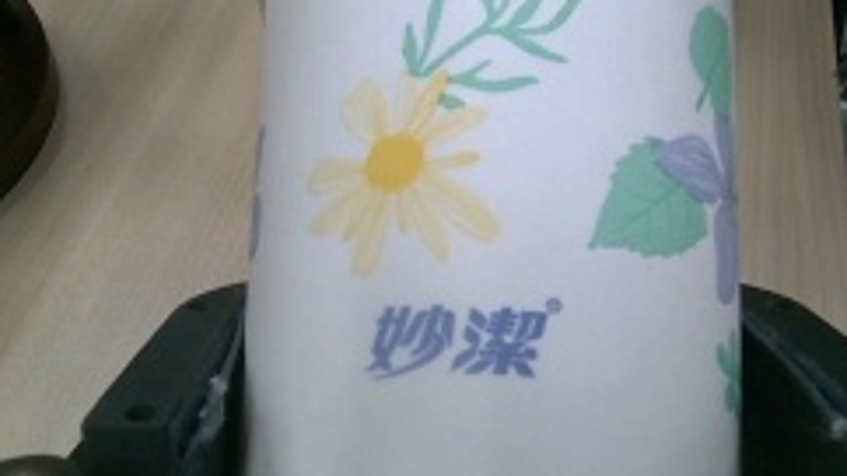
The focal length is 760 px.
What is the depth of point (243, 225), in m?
0.18
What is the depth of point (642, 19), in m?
0.07
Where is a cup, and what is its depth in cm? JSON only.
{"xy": [495, 316], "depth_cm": 5.9}
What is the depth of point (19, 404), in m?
0.15
